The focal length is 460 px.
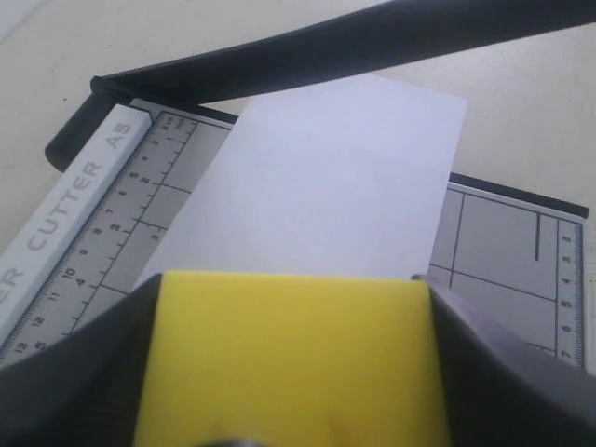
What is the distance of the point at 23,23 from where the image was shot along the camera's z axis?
0.327 metres

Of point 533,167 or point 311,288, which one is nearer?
point 311,288

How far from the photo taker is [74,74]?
0.299 m

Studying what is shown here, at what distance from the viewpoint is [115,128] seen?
8.29 inches

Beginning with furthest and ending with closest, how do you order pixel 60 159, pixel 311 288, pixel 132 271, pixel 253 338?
pixel 60 159
pixel 132 271
pixel 311 288
pixel 253 338

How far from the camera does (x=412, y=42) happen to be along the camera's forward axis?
0.165m

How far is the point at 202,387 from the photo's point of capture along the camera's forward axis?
64mm

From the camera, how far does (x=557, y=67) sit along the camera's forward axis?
1.006ft

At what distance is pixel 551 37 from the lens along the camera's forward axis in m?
0.324

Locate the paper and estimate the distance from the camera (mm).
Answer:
(317,177), 210 mm

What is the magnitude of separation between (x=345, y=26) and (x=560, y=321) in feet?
0.456

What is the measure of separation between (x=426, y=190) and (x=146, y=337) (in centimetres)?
14.6

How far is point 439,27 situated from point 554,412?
12.8cm

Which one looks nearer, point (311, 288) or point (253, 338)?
point (253, 338)

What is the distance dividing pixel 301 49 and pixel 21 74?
21.3cm

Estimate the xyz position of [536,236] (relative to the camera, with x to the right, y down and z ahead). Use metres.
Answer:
(0.103, 0.014, 0.198)

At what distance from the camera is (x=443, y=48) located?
0.162 metres

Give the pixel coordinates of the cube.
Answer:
(289, 359)

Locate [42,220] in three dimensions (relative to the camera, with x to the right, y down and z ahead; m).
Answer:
(-0.100, 0.007, 0.183)
